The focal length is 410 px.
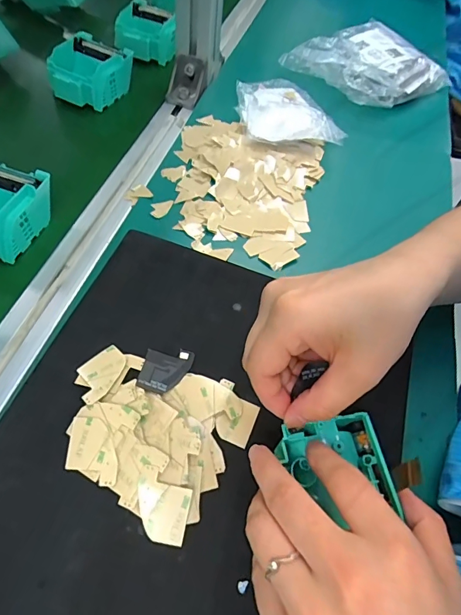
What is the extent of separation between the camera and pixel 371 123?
489mm

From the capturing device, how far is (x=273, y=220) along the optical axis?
38.8cm

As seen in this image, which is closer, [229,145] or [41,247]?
[41,247]

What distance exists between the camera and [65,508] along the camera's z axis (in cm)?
23.9

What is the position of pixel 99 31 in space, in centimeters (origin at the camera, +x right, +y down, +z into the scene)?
(-18.9, -39.8, 57.9)

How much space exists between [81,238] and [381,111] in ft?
1.292

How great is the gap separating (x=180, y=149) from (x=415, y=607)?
0.402 m

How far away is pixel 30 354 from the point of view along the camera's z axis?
0.293 meters

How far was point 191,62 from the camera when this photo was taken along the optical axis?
45.7cm

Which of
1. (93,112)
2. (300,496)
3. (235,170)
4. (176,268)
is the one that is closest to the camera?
(300,496)

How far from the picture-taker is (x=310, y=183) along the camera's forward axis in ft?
1.384

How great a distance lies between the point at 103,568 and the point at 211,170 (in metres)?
0.336

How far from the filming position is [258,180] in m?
0.407

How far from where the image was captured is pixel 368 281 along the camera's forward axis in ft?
0.696

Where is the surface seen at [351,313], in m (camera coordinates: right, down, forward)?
(0.059, 0.002, 0.201)

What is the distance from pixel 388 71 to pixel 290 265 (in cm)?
32.8

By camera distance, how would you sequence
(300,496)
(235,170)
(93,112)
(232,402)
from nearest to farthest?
(300,496)
(232,402)
(235,170)
(93,112)

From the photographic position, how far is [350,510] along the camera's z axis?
185 mm

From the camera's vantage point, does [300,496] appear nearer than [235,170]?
Yes

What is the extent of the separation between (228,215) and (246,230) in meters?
0.024

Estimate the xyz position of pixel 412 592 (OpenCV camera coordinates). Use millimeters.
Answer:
(69, 108, 161)

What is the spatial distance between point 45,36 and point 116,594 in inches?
24.56

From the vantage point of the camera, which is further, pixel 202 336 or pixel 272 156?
pixel 272 156
